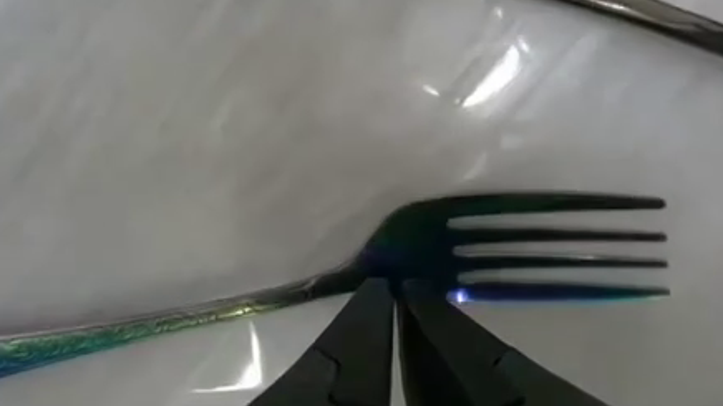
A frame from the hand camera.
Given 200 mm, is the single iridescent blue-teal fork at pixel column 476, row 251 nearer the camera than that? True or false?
True
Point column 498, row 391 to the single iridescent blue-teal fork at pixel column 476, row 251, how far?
Point column 498, row 391 and the single iridescent blue-teal fork at pixel column 476, row 251 sit about 52 mm from each other.
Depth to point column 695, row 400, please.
Relative to the camera, point column 695, row 400 sits at a depth of 127 mm.
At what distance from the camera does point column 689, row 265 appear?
The camera sees point column 689, row 265 at a depth of 116 mm.
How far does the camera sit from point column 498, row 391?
The z-distance from the camera to point column 498, row 391 is 62 mm.
